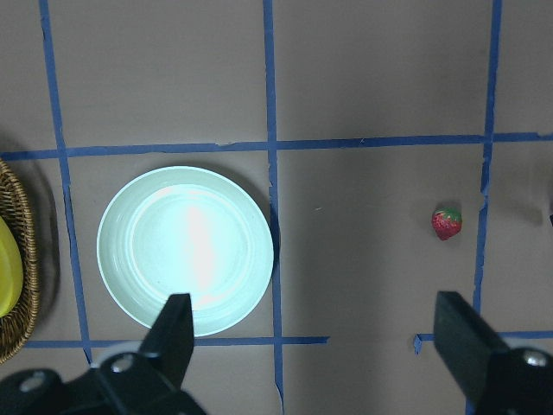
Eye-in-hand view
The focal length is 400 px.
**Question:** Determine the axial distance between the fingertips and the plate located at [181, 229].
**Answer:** 29.6 cm.

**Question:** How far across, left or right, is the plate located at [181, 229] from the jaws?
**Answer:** Roughly 13.4 cm left for the plate located at [181, 229].

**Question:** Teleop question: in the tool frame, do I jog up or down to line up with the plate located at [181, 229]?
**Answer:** To aim directly at the plate located at [181, 229], the end effector must shift, in its own frame, down.

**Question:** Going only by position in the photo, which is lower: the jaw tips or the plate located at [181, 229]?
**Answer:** The jaw tips are lower in the photo.

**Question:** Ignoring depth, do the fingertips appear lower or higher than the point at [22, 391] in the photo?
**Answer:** The fingertips are higher in the photo.

